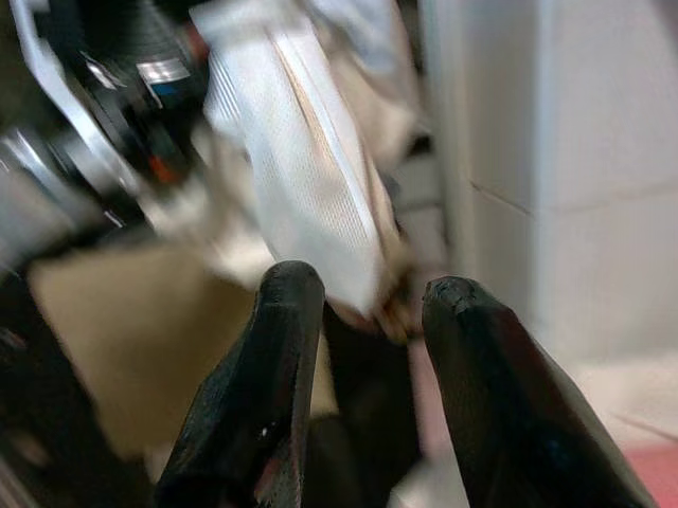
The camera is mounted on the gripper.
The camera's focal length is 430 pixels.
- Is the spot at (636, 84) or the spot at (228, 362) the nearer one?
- The spot at (228, 362).
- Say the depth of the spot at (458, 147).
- 17 inches.
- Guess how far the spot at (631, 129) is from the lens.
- 12 inches.
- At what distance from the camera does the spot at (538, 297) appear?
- 14 inches.
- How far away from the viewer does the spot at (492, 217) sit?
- 16 inches.
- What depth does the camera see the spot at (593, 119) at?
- 12 inches.
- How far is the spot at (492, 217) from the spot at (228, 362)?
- 15 inches.
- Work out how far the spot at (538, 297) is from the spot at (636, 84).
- 7 inches.
